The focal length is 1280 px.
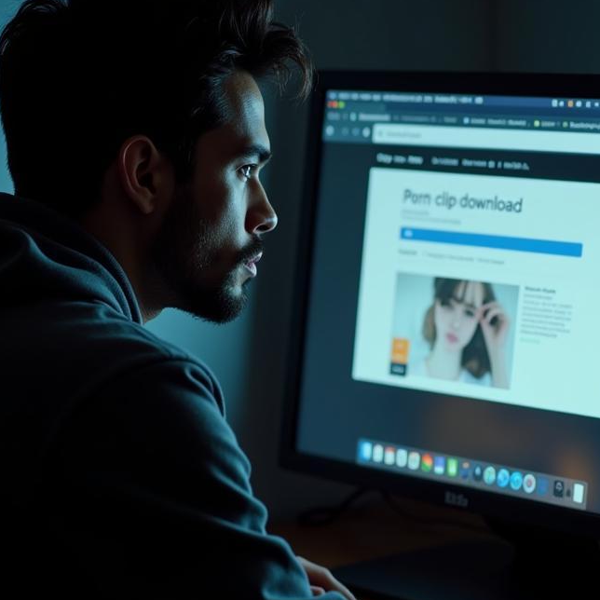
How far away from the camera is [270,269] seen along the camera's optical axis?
5.84 ft

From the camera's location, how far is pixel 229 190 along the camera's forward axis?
3.93ft

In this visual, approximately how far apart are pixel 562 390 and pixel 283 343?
20.9 inches

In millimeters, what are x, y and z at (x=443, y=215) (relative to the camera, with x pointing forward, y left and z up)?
(1474, -165, 97)

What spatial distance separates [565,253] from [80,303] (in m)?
0.62

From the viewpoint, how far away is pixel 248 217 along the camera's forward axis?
49.3 inches

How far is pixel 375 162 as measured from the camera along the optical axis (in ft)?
5.03

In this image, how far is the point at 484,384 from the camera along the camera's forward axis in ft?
4.73

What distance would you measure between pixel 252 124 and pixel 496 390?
0.43 metres

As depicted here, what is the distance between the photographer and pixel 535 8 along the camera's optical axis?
185cm

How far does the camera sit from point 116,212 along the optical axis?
1.14 metres

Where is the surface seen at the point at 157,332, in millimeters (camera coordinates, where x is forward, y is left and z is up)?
(1640, 183, -41)

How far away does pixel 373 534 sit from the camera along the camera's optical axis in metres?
1.69

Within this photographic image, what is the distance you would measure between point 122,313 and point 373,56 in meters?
0.89

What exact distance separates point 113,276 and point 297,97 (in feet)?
1.40

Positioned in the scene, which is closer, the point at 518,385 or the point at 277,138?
the point at 518,385

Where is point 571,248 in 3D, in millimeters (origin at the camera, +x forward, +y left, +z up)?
(1380, -291, 55)

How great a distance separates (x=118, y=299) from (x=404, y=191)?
528 mm

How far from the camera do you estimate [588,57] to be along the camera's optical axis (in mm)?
1785

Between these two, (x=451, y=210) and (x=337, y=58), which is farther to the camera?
(x=337, y=58)
